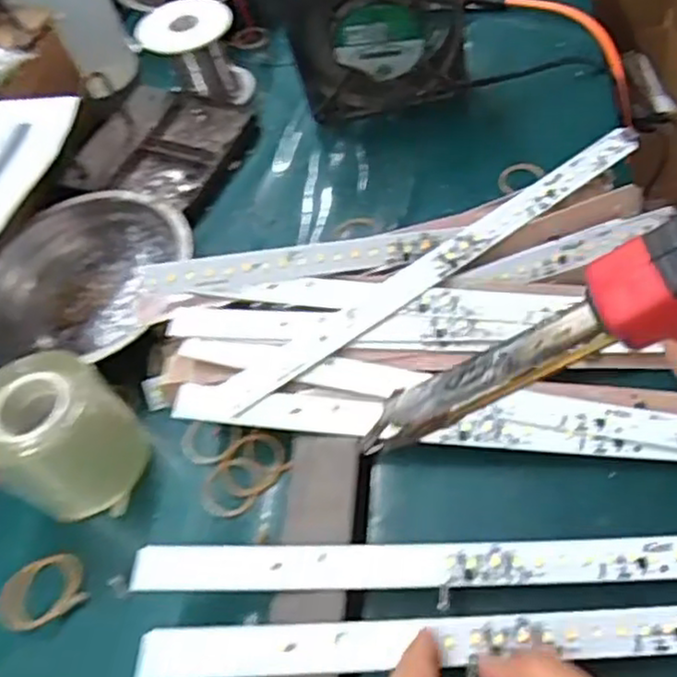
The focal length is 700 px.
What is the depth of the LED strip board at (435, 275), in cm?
39.3
